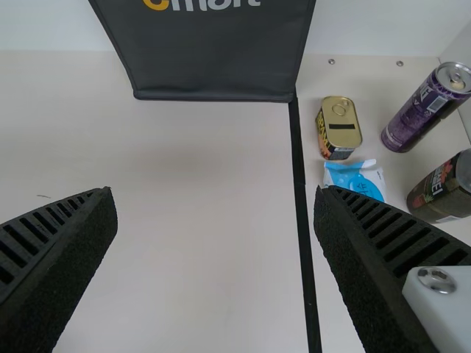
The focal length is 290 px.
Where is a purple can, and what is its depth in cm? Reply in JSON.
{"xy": [445, 90], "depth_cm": 36.9}
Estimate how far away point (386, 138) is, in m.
0.494
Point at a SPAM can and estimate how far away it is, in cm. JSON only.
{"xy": [339, 132], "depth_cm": 46.1}
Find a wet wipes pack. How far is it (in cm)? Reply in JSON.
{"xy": [362, 178], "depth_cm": 42.2}
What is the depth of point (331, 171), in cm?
43.5
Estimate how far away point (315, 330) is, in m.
0.384
